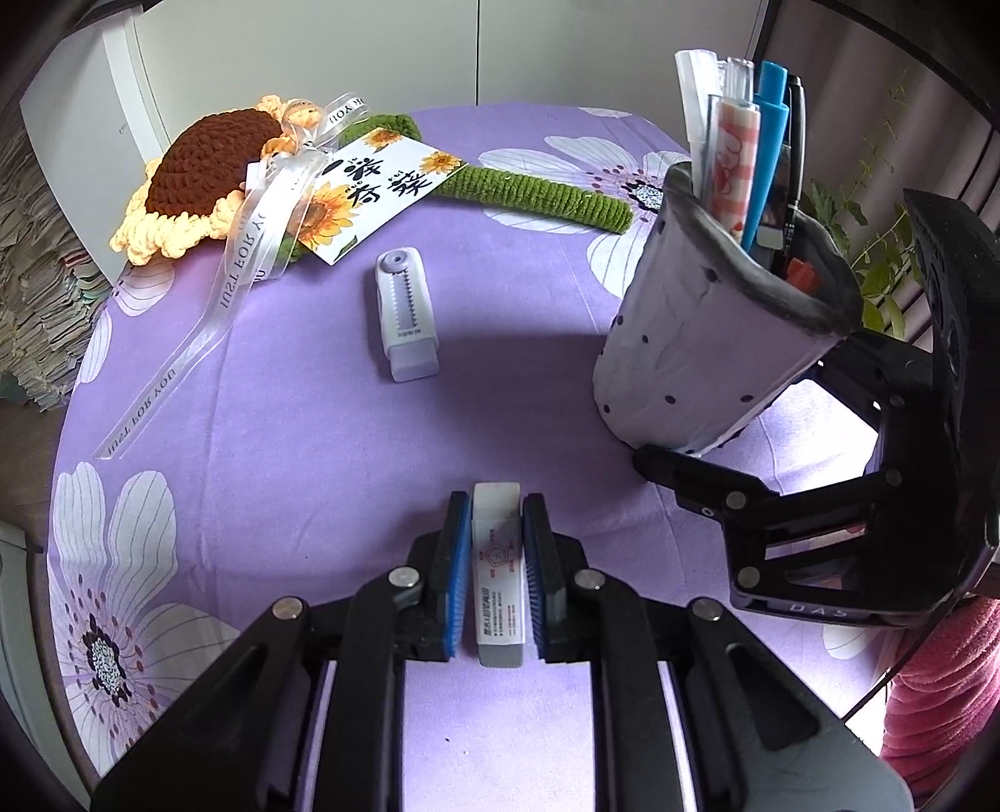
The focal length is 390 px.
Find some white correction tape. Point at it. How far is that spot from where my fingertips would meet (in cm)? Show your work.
Where the fingertips would meet: at (501, 508), depth ≈ 13.1 cm
White correction tape: at (405, 321), depth ≈ 16.6 cm
Forward = object depth - fingertip depth = 16.6 - 13.1 = 3.5 cm
Right of the fingertips ≈ -4.3 cm
Down from the fingertips ≈ -7.4 cm
Distance = √(forward² + right² + down²) = √(3.5² + (-4.3)² + (-7.4)²) = 9.2 cm
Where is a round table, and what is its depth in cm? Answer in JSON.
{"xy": [250, 468], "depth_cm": 14.3}
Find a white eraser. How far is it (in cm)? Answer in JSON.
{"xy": [496, 561], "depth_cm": 11.7}
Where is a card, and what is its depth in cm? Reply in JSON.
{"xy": [375, 187], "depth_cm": 19.8}
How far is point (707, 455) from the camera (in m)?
0.16
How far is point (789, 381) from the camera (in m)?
0.09
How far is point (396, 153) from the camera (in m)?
0.21
